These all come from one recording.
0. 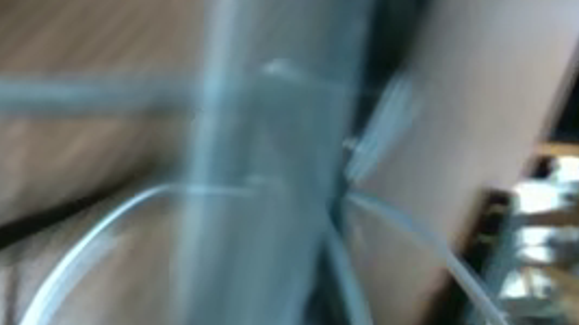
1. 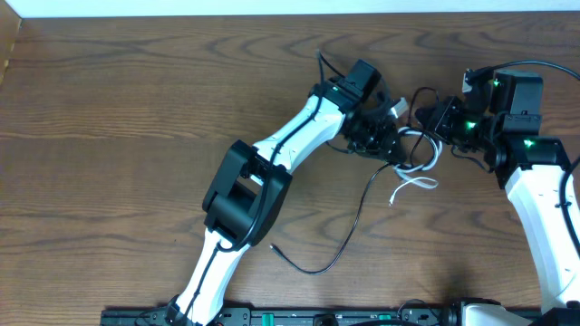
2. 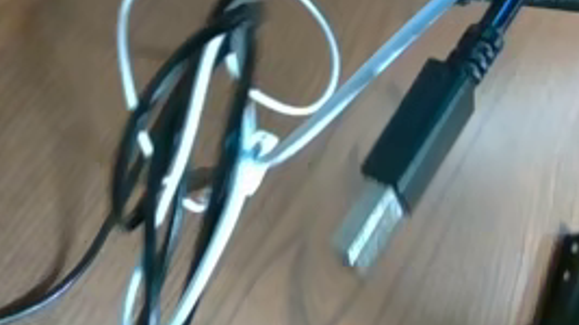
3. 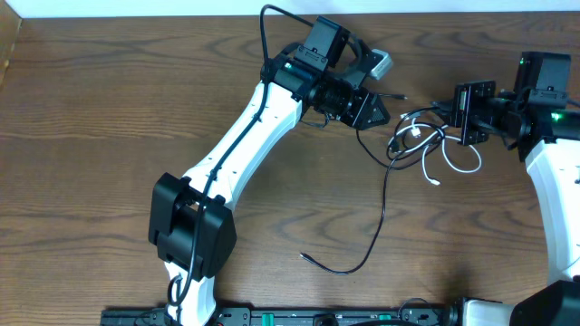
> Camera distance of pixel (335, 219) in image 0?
30.2 cm
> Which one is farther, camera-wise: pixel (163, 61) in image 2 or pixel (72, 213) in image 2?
pixel (163, 61) in image 2
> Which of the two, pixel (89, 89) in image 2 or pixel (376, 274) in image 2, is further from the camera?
pixel (376, 274) in image 2
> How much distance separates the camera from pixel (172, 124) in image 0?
20.2 cm
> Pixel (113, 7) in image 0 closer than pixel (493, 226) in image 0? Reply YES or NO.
YES
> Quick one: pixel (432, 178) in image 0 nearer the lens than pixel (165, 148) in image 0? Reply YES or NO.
NO
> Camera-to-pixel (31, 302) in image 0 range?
16.9 cm
